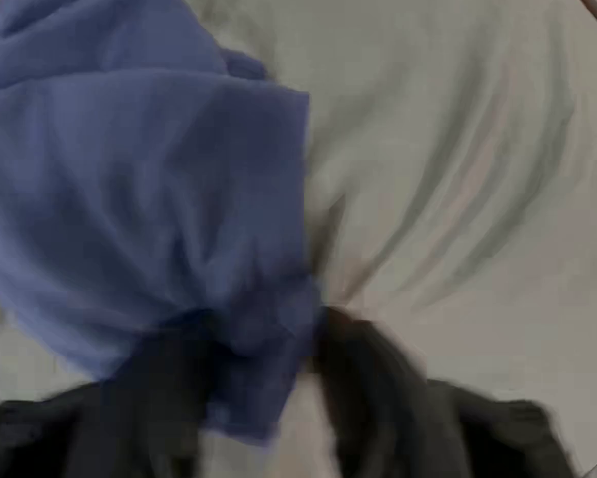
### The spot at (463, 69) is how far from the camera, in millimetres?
The spot at (463, 69) lies at roughly 130 mm from the camera.

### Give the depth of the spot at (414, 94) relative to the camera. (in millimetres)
In camera coordinates, the spot at (414, 94) has a depth of 127 mm.

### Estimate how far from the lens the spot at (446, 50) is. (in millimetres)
The camera is separated from the spot at (446, 50) by 132 mm.

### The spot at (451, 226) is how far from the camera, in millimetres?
In this image, the depth of the spot at (451, 226) is roughly 121 mm.

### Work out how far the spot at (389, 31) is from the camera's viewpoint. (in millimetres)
The camera is separated from the spot at (389, 31) by 133 mm.

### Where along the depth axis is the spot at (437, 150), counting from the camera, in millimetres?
From the viewpoint of this photo, the spot at (437, 150) is 123 mm away.

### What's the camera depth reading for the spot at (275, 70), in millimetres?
Measured from the camera, the spot at (275, 70) is 128 mm away.

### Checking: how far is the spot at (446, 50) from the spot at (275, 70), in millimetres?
The spot at (275, 70) lies at a distance from the spot at (446, 50) of about 103 mm.

